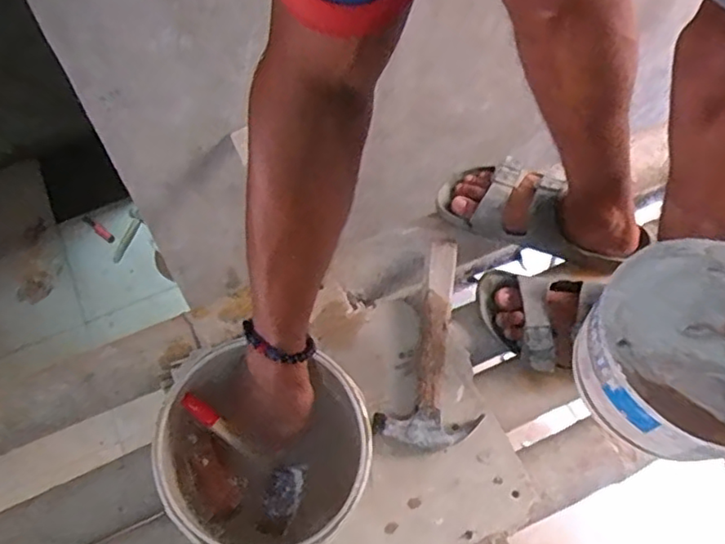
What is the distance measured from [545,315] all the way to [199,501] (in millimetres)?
440

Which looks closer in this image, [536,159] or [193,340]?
[193,340]

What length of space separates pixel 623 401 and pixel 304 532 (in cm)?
31.1

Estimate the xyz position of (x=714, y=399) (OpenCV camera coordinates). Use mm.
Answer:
(184, 67, 338)

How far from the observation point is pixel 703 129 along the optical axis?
1.352 ft

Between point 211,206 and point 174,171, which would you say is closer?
point 174,171

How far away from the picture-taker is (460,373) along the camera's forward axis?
73.6 centimetres

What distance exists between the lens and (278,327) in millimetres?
448

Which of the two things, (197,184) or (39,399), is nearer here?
(39,399)

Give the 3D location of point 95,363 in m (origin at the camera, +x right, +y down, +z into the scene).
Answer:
(-0.329, 0.113, 0.721)

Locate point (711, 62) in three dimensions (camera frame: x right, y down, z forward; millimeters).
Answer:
(206, -125, 379)

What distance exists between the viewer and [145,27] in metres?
0.79

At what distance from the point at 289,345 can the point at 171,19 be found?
56.4 cm

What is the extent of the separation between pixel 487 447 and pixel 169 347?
0.39 meters

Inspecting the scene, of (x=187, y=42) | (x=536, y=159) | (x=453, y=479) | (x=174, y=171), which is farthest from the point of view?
(x=536, y=159)

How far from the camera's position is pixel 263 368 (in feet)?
1.62

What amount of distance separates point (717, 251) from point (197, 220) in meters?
1.05

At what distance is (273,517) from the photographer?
1.750 feet

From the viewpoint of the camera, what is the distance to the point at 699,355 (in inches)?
14.68

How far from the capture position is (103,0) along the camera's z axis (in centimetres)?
72.8

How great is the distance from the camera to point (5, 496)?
92.07 inches

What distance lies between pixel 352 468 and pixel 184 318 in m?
0.32

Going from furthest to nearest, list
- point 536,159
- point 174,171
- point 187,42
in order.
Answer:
1. point 536,159
2. point 174,171
3. point 187,42
